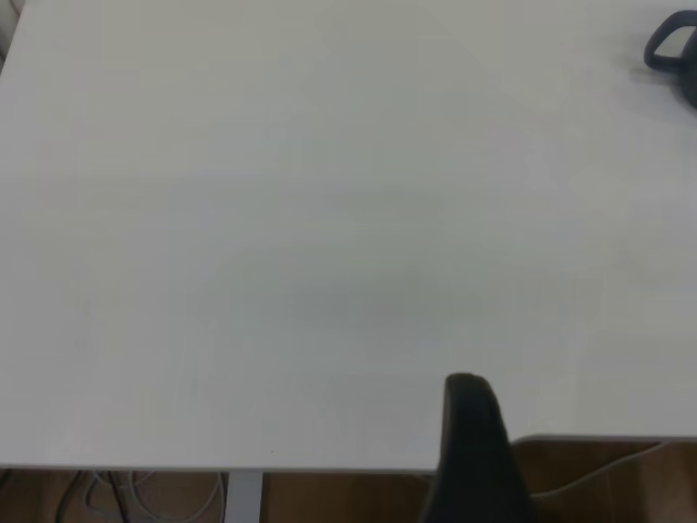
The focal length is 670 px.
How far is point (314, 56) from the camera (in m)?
0.60
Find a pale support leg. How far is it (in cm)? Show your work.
Position in the image: (247, 506)
Edge pixels: (227, 495), (260, 498)
Span in the image = √((260 − 227)² + (498 − 495)²) = 33 px
Physical span ≈ 6.0 cm
Distance = focal length × physical span ÷ span in the image = 670 × 6.0 ÷ 33 = 121.8 cm
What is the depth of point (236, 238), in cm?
52.4
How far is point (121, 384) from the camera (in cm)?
47.4
